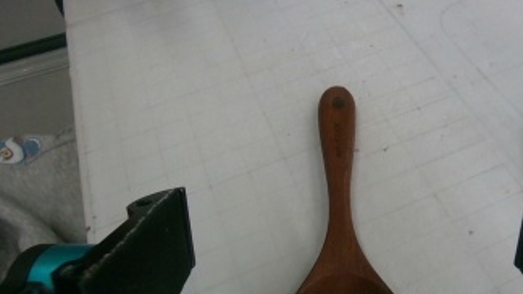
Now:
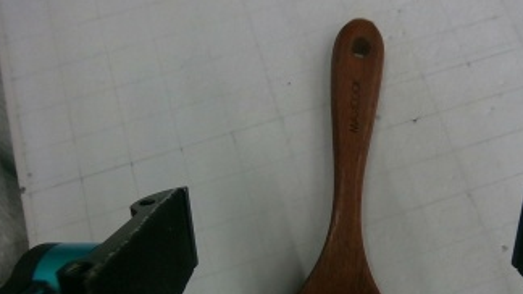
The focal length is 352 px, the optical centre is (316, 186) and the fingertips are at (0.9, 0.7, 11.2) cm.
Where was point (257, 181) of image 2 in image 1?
[269, 204]
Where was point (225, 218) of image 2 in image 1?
[245, 233]
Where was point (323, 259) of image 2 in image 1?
[325, 247]
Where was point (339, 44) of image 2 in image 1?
[322, 103]
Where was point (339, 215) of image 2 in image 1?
[334, 213]
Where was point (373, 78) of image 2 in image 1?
[349, 122]
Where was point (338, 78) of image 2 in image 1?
[323, 123]
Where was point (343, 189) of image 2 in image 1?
[334, 196]
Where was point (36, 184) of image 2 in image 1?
[98, 224]
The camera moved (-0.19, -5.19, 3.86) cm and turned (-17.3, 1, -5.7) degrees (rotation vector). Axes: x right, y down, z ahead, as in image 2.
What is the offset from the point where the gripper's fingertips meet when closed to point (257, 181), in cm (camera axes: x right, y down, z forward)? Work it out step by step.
Match in image 1: (269, 204)
Lens distortion: small
Without the rotation = (269, 204) rotated by (17.3, -1, 5.7) degrees = (265, 91)
Disparity in y = 91 - 181 = -90 px
Pixels from centre = 91 - 186 = -95 px
Depth = (focal length * move down - pixels from centre * move ahead) / disparity = (352 * (-5.19) - (-95) * 3.86) / (-90) = (-1826.88 - (-366.7)) / (-90) = -1460.18 / (-90) = 16.2 cm
Right of the camera = (x - centre x) * depth / focal length = (257 - 316) * 16.2 / 352 = -2.7 cm
Down from the camera = (y - centre y) * depth / focal length = (181 - 186) * 16.2 / 352 = -0.2 cm
From the fingertips = (right, down, depth) - fingertips = (-2.7, -0.2, 16.2) - (0.9, 0.7, 11.2) = (-3.6, -0.9, 5.0) cm
Is that point where the fingertips would close? no
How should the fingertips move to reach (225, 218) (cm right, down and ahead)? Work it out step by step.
Match in image 1: (245, 233)
Lens distortion: small
Without the rotation = (245, 233) rotated by (17.3, -1, 5.7) degrees = (239, 118)
Disparity in y = 118 - 218 = -100 px
Pixels from centre = 118 - 186 = -68 px
Depth = (focal length * move down - pixels from centre * move ahead) / disparity = (352 * (-5.19) - (-68) * 3.86) / (-100) = (-1826.88 - (-262.48)) / (-100) = -1564.4 / (-100) = 15.6 cm
Right of the camera = (x - centre x) * depth / focal length = (225 - 316) * 15.6 / 352 = -4.0 cm
Down from the camera = (y - centre y) * depth / focal length = (218 - 186) * 15.6 / 352 = 1.4 cm
From the fingertips = (right, down, depth) - fingertips = (-4.0, 1.4, 15.6) - (0.9, 0.7, 11.2) = (-4.9, 0.7, 4.4) cm
Is that point where the fingertips would close? no
